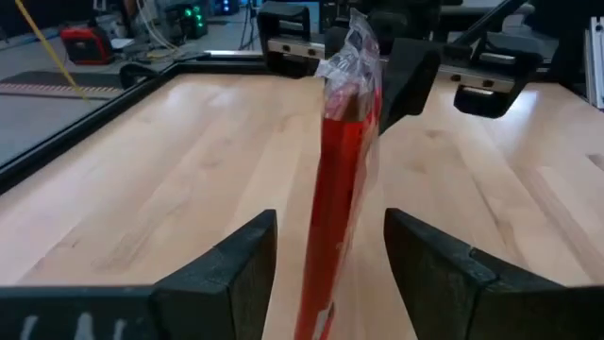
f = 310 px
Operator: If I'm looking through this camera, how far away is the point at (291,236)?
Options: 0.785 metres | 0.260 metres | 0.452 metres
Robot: 0.260 metres
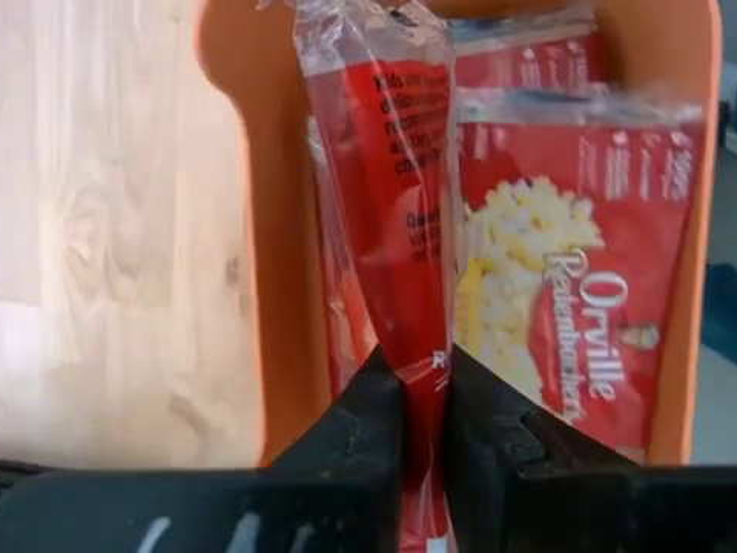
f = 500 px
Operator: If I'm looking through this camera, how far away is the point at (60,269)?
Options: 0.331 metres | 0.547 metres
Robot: 0.331 metres
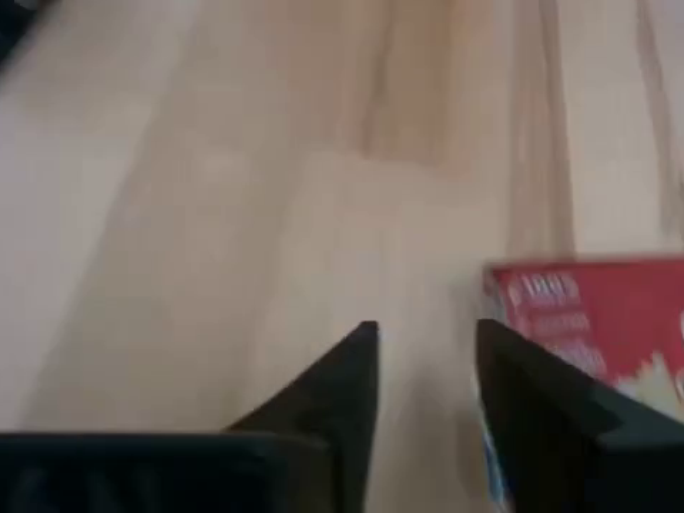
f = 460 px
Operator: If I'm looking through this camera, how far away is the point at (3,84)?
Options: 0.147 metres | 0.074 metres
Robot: 0.147 metres
